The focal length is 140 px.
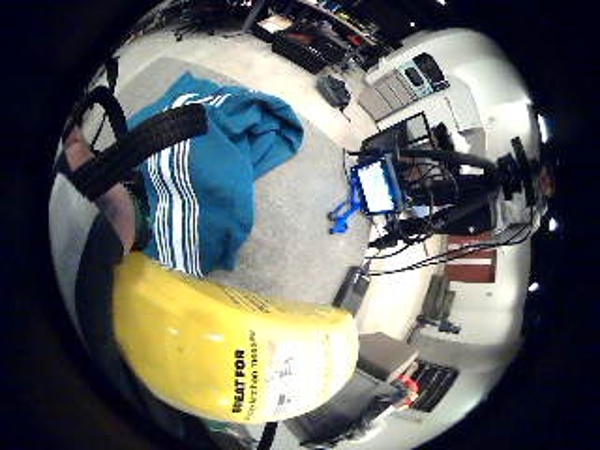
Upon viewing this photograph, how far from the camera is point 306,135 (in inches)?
10.83

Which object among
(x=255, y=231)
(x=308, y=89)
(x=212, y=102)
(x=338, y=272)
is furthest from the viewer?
(x=308, y=89)

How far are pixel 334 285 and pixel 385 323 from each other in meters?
1.772

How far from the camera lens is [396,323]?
4.464 feet

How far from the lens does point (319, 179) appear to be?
0.931 ft

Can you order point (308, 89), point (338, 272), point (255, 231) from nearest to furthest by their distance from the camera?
point (255, 231)
point (338, 272)
point (308, 89)

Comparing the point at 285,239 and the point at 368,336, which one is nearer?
the point at 285,239

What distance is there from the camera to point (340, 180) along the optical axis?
31.3cm

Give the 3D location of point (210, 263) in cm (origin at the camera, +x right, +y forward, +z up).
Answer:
(-11.6, 15.0, -5.8)

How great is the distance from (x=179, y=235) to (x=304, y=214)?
19.8 centimetres

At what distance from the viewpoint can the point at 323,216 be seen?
11.05 inches

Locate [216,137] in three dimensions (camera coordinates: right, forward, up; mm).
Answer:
(-79, 103, 71)

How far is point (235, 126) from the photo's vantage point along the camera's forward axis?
0.418 feet

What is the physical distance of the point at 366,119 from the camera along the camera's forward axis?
1.295 metres

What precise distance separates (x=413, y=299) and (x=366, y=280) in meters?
2.207

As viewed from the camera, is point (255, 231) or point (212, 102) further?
point (255, 231)

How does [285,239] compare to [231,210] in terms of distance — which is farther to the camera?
[285,239]

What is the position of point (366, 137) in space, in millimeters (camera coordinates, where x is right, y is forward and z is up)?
(618, 1225, 789)

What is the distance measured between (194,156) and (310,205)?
20.3 centimetres

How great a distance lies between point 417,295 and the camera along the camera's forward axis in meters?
1.638

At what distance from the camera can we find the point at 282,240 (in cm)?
23.3

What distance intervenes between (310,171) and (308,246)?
5.74 inches

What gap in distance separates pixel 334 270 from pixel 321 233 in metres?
0.088
